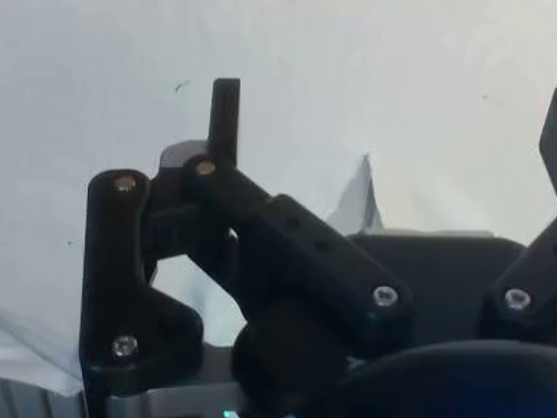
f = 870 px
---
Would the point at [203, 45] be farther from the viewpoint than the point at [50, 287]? No.
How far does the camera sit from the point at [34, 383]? 93.9 centimeters.
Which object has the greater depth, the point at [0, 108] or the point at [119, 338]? The point at [0, 108].
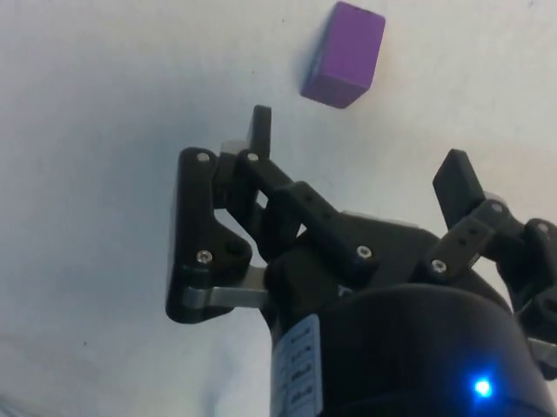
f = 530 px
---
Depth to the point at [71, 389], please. 52.0 centimeters.
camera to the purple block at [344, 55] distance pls 28.1 centimeters.
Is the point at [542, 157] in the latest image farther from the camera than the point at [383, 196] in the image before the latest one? No.
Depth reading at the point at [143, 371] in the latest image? 50.0 centimeters.
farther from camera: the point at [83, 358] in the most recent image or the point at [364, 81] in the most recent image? The point at [83, 358] in the most recent image.
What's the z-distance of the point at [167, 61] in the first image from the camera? 63.9 centimeters.
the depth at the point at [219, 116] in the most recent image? 33.4 centimeters.
